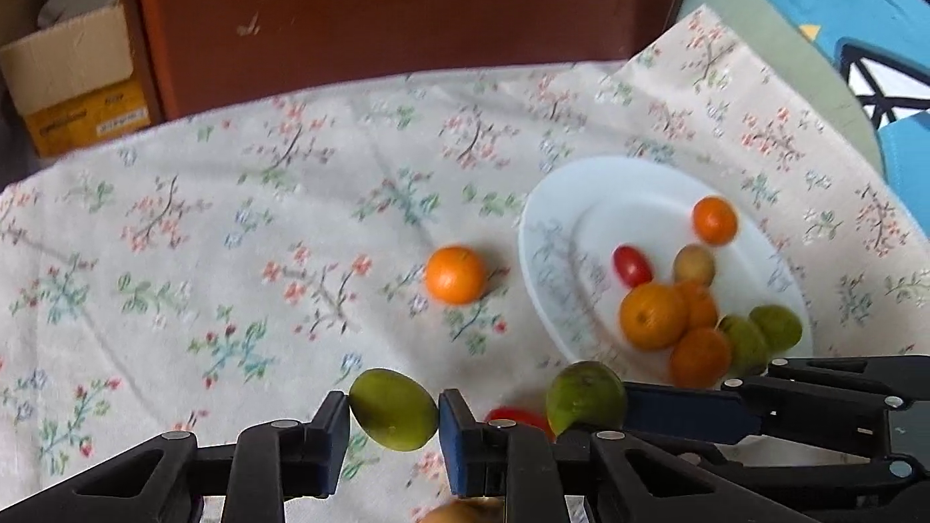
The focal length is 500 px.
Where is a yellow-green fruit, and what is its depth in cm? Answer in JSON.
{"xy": [395, 410], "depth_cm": 14.8}
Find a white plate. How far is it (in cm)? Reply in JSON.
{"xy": [595, 206], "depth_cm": 28.8}
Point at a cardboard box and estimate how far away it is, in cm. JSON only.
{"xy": [72, 85], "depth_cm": 34.0}
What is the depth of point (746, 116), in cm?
32.9
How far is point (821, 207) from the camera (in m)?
0.288
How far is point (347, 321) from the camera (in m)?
0.233
